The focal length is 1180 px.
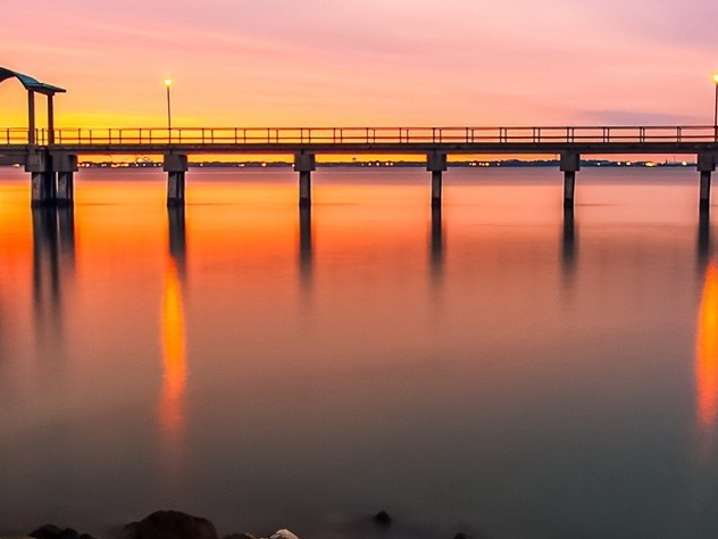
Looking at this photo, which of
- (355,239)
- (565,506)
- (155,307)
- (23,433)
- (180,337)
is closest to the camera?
(565,506)

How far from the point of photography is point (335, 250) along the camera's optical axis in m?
43.6

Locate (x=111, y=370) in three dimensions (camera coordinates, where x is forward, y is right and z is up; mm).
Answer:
(18924, -3979, -1626)

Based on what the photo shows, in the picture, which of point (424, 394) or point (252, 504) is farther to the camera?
point (424, 394)

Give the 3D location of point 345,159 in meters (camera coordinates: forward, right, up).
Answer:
(58.37, -0.65, 5.35)

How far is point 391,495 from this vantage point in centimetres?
1169

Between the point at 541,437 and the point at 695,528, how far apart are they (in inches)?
140

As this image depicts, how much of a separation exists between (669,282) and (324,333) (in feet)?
41.3

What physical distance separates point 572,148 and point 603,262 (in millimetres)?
17897

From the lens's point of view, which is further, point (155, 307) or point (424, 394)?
point (155, 307)

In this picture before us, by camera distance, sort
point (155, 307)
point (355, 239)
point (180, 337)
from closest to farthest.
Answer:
point (180, 337) → point (155, 307) → point (355, 239)

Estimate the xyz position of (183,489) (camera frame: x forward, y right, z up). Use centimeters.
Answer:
(1193, -178, -224)

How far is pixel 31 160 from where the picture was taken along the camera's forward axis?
61.4 m

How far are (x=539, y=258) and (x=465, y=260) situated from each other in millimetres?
2661

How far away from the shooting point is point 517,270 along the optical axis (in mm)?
35613

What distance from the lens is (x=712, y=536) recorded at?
10486 mm

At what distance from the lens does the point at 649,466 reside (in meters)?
12.8

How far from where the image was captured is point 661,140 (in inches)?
2130

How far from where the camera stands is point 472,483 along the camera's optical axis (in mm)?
12083

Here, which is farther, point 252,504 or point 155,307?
point 155,307

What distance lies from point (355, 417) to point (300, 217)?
51953mm

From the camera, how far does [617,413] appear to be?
15569mm

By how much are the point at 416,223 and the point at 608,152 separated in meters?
13.3
